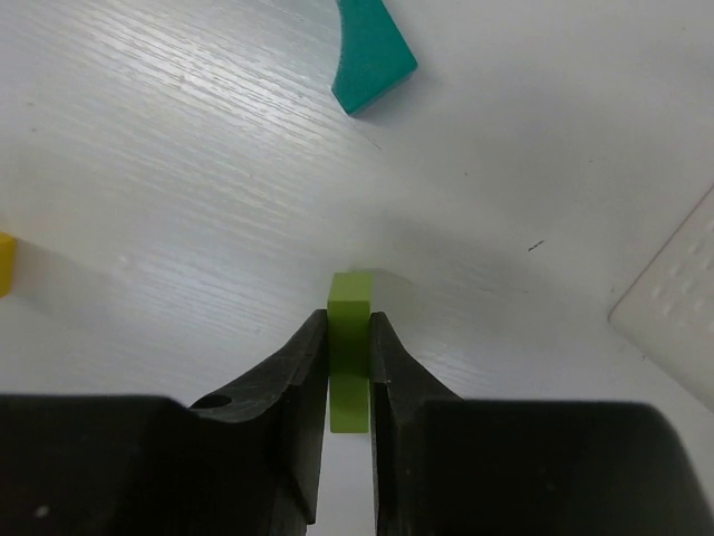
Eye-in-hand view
Tell me how far into the scene the spot at pixel (327, 420) sits, measured from the camera. 17.9 cm.
which one closer to camera, the spot at pixel (459, 197) or the spot at pixel (375, 64)? The spot at pixel (375, 64).
Determine the distance from the spot at pixel (375, 64) to the spot at pixel (459, 197). 5.6 cm.
Quick check: how far is the spot at pixel (327, 420) from the spot at pixel (620, 392)? 12.3 cm.
How far from the camera would you say the spot at pixel (620, 392) is? 18.1 cm.
